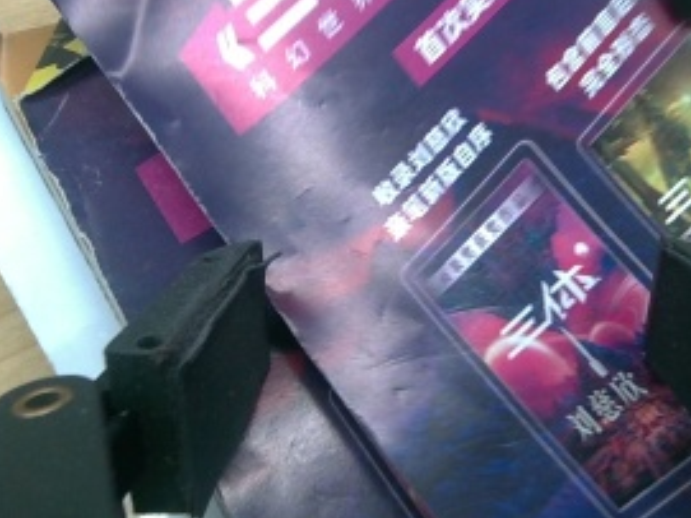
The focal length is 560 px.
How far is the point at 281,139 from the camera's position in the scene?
0.115 meters

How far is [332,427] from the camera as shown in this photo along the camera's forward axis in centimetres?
10.7

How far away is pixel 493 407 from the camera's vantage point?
10.3 centimetres

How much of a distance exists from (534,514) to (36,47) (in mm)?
154

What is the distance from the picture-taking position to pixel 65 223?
127 millimetres

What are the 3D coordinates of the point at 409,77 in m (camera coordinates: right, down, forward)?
(0.014, -0.038, 0.114)

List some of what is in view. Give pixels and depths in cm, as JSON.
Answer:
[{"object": "white sheet", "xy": [14, 220], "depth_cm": 12.8}]

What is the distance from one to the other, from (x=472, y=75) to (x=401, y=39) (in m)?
0.017

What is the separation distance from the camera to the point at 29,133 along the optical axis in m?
0.129

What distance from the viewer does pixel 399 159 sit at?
0.372 ft

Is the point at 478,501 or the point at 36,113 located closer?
the point at 478,501

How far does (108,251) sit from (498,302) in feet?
0.256

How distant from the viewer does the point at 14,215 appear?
0.128 meters

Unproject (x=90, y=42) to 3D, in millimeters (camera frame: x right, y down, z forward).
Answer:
(-50, -43, 114)

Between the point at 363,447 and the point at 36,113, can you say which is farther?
the point at 36,113

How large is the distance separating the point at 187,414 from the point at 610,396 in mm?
71

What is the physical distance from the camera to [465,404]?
103 mm
